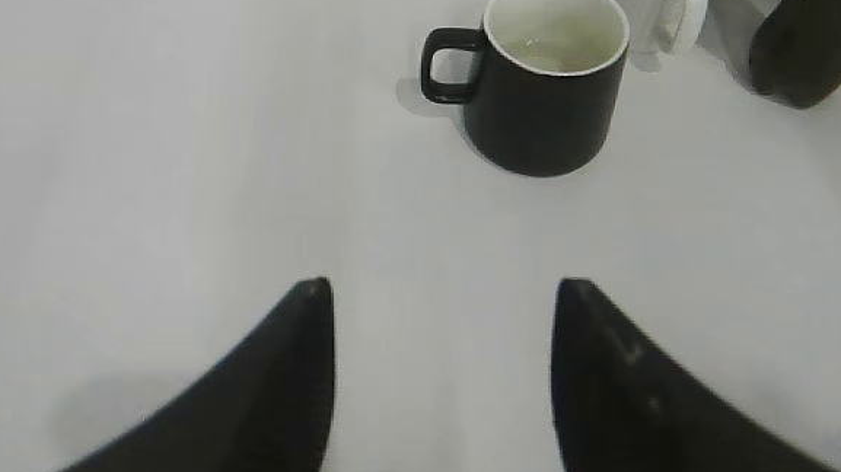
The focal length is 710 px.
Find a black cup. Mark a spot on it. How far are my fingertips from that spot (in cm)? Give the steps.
Where the fingertips would meet: at (442, 352), depth: about 12.0 cm
Black cup: at (537, 95), depth: about 37.5 cm
Ahead = object depth - fingertip depth = 37.5 - 12.0 = 25.5 cm
Right of the fingertips: about 5.6 cm
Down from the fingertips: about -5.9 cm
Straight-line distance = sqrt(ahead^2 + right^2 + down^2) = sqrt(25.5^2 + 5.6^2 + (-5.9)^2) = 26.8 cm
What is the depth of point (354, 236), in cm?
39.6
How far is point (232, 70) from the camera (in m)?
0.47
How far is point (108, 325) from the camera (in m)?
0.36
